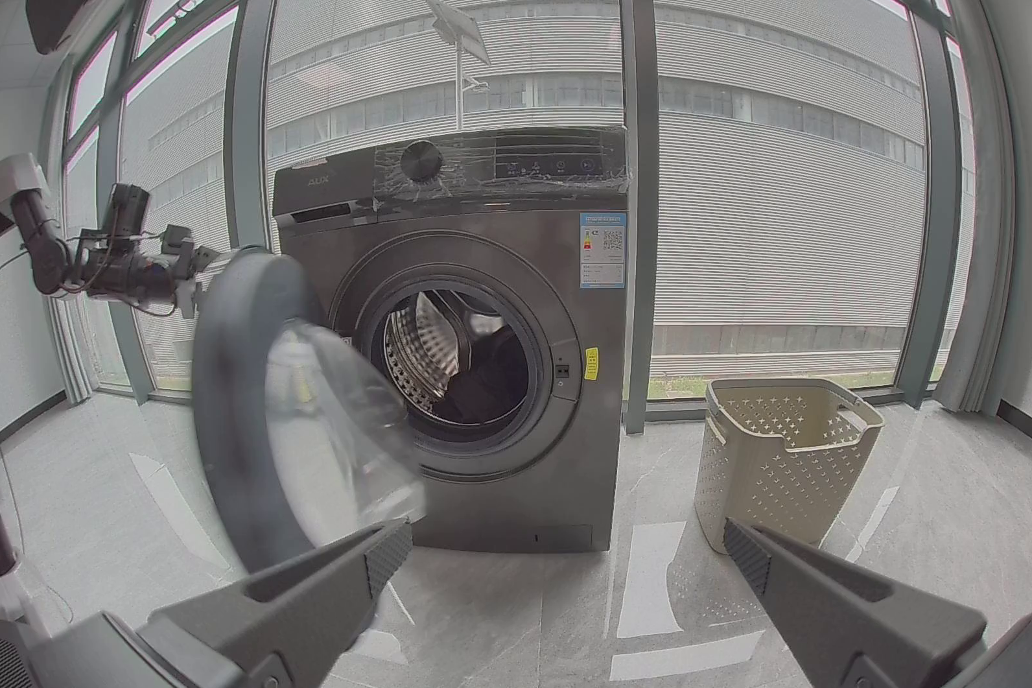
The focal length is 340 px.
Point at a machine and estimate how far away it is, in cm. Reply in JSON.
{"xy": [469, 257], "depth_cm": 48.4}
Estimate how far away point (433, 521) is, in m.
0.670
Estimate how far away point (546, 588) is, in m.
0.628
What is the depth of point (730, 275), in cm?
107.2
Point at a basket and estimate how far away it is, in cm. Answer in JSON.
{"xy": [785, 451], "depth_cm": 55.1}
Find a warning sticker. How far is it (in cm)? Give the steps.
Location: (603, 233)
Edge pixels: (603, 213), (603, 288)
Apparent span = 288 − 213 = 75 px
Physical span ≈ 11.0 cm
Depth = focal length × physical span / apparent span = 340 × 11.0 / 75 = 49.9 cm
